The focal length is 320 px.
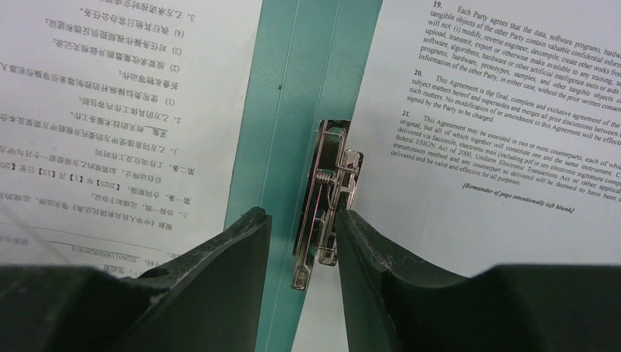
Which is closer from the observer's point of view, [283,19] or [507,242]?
[283,19]

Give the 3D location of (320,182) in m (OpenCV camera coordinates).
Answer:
(0.007, 0.004, 0.175)

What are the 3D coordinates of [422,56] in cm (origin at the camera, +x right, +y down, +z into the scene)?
(6.1, -6.3, 16.9)

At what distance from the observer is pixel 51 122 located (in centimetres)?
17.1

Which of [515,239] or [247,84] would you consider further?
[515,239]

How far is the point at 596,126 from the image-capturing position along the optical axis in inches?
7.09

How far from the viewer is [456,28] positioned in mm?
166

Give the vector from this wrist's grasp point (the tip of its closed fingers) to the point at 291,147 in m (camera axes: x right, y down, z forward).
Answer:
(-0.006, -0.034, 0.028)

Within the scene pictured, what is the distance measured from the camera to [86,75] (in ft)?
0.543

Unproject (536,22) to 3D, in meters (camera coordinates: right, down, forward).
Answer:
(0.121, -0.081, 0.167)

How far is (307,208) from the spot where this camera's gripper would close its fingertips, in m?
0.029

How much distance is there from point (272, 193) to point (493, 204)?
0.429ft

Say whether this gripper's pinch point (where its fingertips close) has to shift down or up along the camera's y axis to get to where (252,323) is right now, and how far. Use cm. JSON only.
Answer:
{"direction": "down", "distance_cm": 3.3}

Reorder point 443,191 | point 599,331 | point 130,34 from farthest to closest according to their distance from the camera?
point 443,191 > point 130,34 > point 599,331

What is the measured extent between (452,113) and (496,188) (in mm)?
53

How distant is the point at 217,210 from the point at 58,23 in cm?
12.5

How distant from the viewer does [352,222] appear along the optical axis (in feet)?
0.390

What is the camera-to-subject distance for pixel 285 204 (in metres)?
0.184

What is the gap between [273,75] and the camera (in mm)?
169

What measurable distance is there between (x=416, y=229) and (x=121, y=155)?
0.175 meters

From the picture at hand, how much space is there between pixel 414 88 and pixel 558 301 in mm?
156

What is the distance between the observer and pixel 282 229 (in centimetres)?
18.7

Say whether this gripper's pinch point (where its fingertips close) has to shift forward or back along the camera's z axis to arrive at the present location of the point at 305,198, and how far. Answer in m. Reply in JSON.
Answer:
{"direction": "forward", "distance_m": 0.029}

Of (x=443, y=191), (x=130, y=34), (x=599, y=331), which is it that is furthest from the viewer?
(x=443, y=191)

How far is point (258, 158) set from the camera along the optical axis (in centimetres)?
17.8

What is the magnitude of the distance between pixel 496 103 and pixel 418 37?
0.188ft
